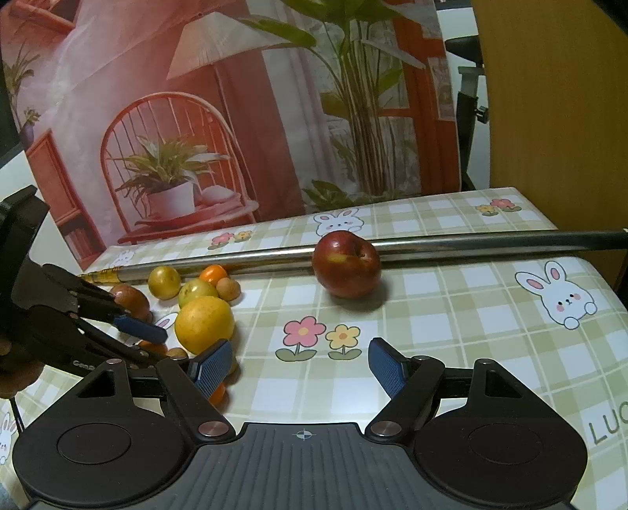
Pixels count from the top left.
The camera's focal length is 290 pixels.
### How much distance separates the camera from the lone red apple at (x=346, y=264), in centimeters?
26

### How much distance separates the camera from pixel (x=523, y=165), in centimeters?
36

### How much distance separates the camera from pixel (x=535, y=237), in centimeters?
25

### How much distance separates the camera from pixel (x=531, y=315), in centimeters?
21

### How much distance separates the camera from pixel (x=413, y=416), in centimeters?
6

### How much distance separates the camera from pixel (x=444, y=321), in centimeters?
24

